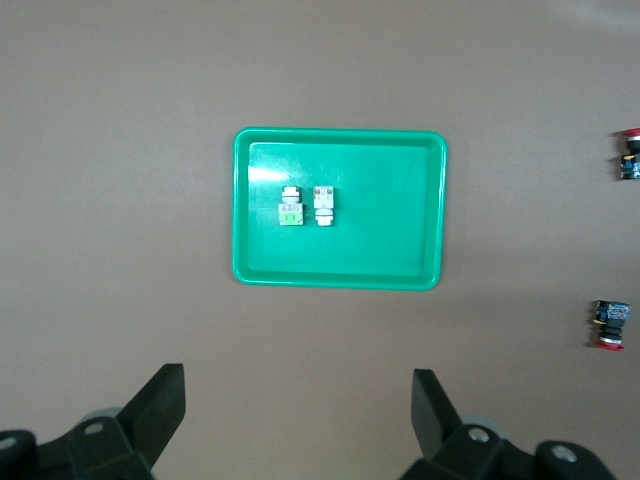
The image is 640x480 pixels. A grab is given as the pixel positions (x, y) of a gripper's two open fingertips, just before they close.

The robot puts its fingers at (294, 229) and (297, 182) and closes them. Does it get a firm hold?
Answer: Yes

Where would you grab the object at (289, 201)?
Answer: [[275, 205], [309, 205]]

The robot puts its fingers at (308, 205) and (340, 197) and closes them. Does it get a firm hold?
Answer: Yes

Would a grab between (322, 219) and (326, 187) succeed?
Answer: No

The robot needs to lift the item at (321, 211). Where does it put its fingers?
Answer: [[308, 205], [339, 205]]

